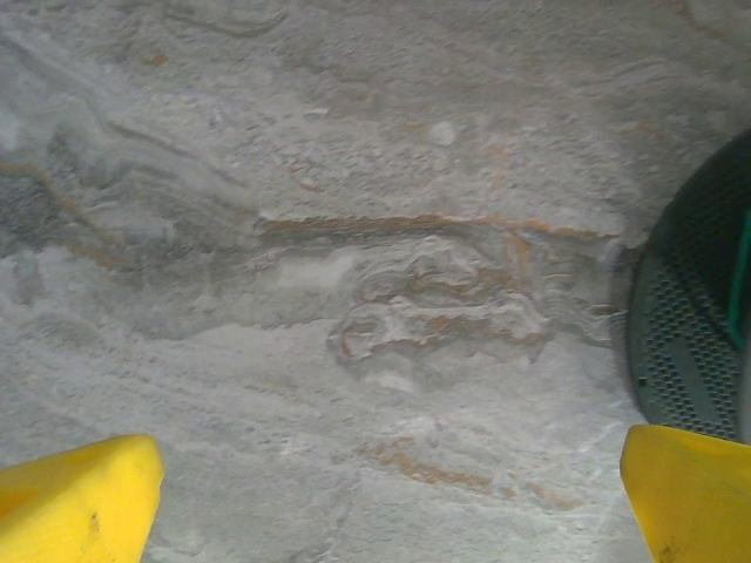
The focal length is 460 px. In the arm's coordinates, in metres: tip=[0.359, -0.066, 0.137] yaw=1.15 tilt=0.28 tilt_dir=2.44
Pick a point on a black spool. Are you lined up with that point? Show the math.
Black spool: pixel (692, 318)
Going straight down, the gripper lands at: (366, 313)
Error right in the image ≈ 0.160 m
Error up in the image ≈ -0.006 m
Image right, in the arm's axes = (cos(yaw), sin(yaw)) = (cos(1.15), sin(1.15)) = (0.408, 0.913)
Image up, in the arm's axes = (-sin(yaw), cos(yaw)) = (-0.913, 0.408)
Move = error right * image right + error up * image up = 0.160 * (0.408, 0.913) + (-0.006) * (-0.913, 0.408) = (0.071, 0.144) m
New position = tip + move = (0.359, -0.066) + (0.071, 0.144) = (0.430, 0.078) m
Distance to move = sqrt(0.071^2 + 0.144^2) = 0.161 m
Lined up (within 0.02 m)? 0.161 >= 0.02, so no
